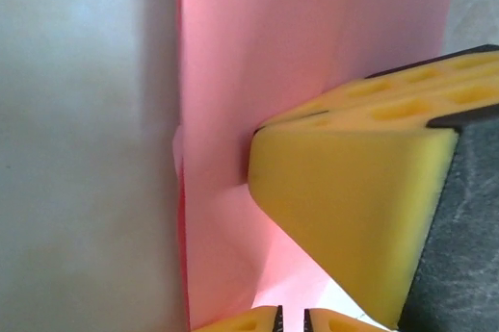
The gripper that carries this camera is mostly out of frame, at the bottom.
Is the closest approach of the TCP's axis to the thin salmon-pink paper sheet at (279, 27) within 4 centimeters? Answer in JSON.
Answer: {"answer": false}
